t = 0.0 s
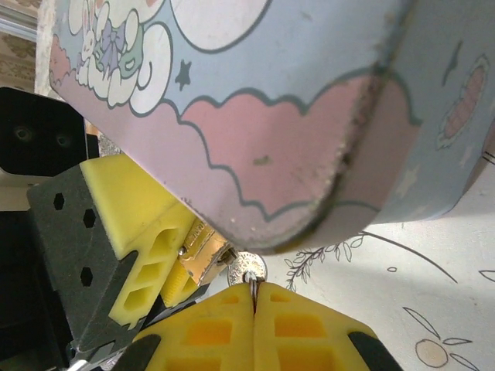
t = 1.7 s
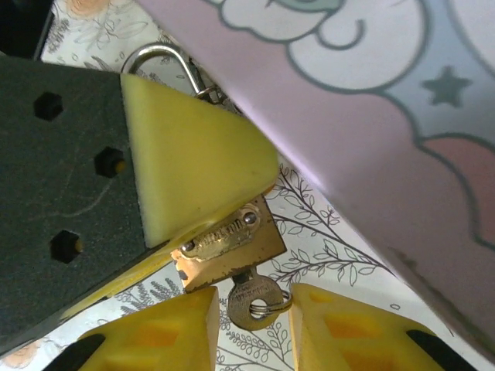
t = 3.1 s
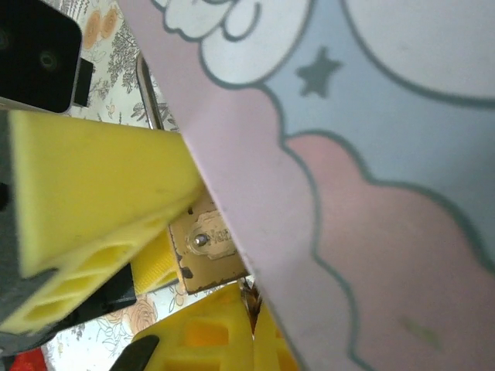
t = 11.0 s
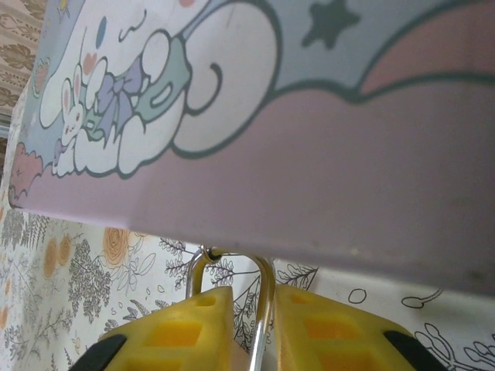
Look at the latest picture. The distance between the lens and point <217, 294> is 8 cm.
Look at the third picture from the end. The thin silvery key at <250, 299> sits 9 cm from the camera.
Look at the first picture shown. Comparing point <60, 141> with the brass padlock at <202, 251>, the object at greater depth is point <60, 141>.
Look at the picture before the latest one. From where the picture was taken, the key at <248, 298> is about 8 cm away.
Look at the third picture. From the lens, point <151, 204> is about 7 cm away.
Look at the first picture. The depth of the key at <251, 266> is 15 cm.
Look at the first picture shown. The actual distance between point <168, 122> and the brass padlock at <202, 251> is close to 5 cm.
